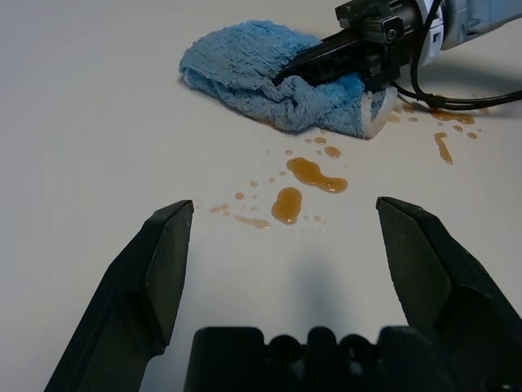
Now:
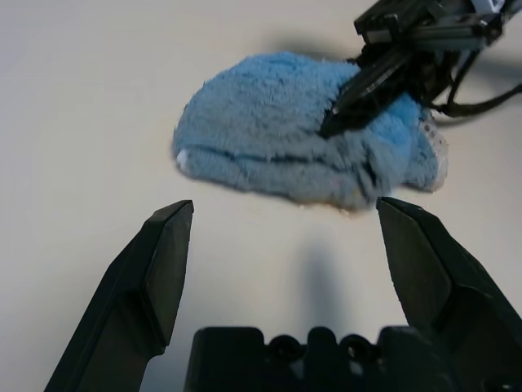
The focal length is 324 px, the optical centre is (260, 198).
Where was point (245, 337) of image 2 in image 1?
on the gripper
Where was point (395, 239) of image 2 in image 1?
on the gripper
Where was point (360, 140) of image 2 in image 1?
moved
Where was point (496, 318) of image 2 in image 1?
on the gripper
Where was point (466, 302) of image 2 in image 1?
on the gripper
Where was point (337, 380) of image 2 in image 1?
on the gripper
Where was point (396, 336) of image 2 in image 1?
on the gripper
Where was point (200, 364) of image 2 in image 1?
on the gripper
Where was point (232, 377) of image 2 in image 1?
on the gripper
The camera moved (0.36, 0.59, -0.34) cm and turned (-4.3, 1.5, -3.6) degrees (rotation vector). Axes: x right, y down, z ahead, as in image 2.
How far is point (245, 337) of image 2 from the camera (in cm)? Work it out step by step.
In image 1: it moves with the camera, so can't triangulate
Depth ≈ 6.9 cm
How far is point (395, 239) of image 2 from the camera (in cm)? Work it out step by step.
In image 1: it moves with the camera, so can't triangulate
Depth ≈ 11.3 cm
